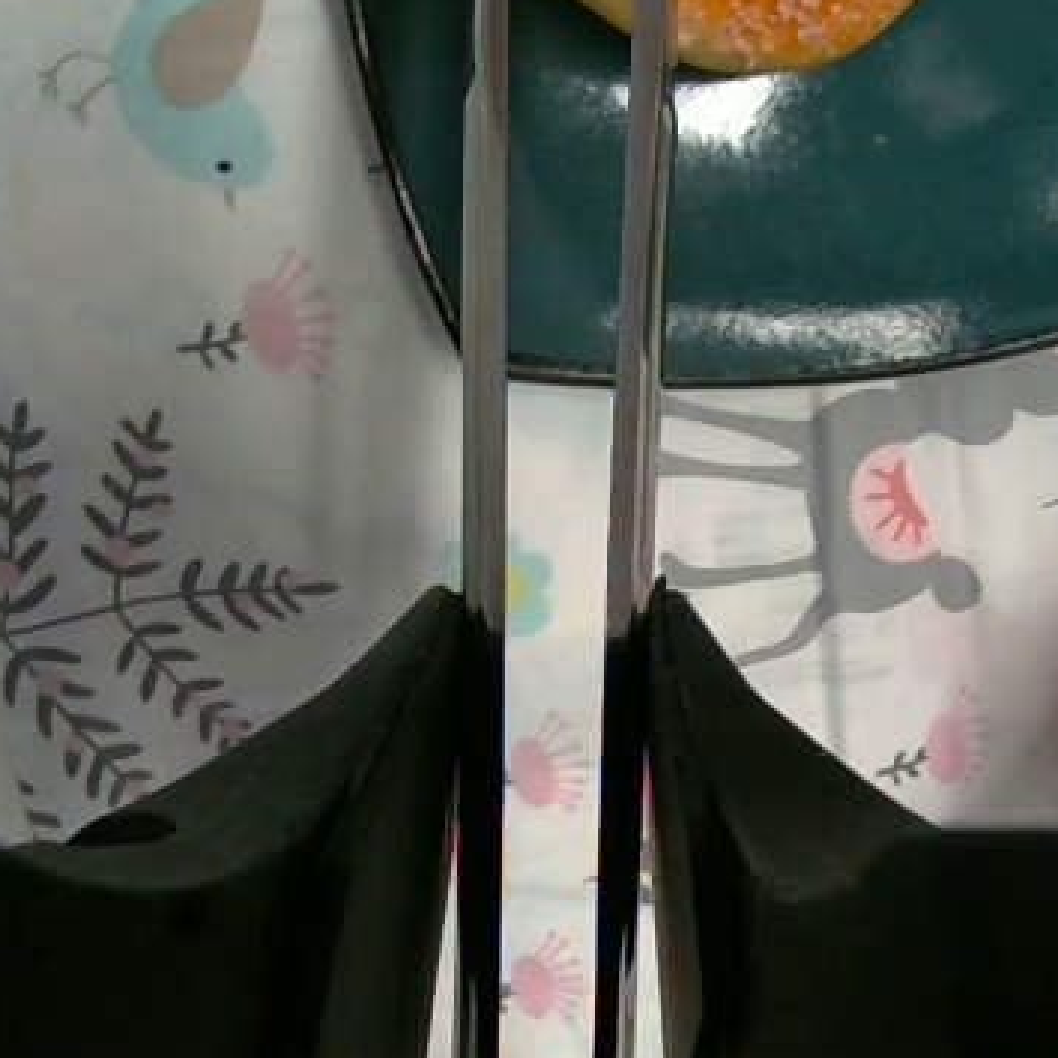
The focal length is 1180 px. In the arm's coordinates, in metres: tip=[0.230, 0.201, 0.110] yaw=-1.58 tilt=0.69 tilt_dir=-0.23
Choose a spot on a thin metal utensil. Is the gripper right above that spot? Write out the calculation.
Thin metal utensil: at (482, 138)
Going straight down, the gripper lands at: (495, 471)
Gap right in the image ≈ -0.003 m
Gap up in the image ≈ 0.063 m
Image right, in the arm's axes = (cos(yaw), sin(yaw)) = (cos(-1.58), sin(-1.58)) = (-0.009, -1.000)
Image up, in the arm's axes = (-sin(yaw), cos(yaw)) = (1.000, -0.009)
Move = gap right · image right + gap up · image up = -0.003 · (-0.009, -1.000) + 0.063 · (1.000, -0.009) = (0.063, 0.002) m
Target = tip + move = (0.230, 0.201) + (0.063, 0.002) = (0.293, 0.203) m
Distance to move = √(0.063² + 0.002²) = 0.063 m
Lined up (within 0.02 m)? 0.063 ≥ 0.02, so no
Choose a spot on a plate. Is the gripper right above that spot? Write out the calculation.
Plate: at (1056, 156)
Going straight down, the gripper lands at: (495, 471)
Gap right in the image ≈ 0.107 m
Gap up in the image ≈ 0.062 m
Image right, in the arm's axes = (cos(yaw), sin(yaw)) = (cos(-1.58), sin(-1.58)) = (-0.009, -1.000)
Image up, in the arm's axes = (-sin(yaw), cos(yaw)) = (1.000, -0.009)
Move = gap right · image right + gap up · image up = 0.107 · (-0.009, -1.000) + 0.062 · (1.000, -0.009) = (0.061, -0.108) m
Target = tip + move = (0.230, 0.201) + (0.061, -0.108) = (0.291, 0.093) m
Distance to move = √(0.061² + (-0.108)²) = 0.124 m
Lined up (within 0.02 m)? 0.124 ≥ 0.02, so no
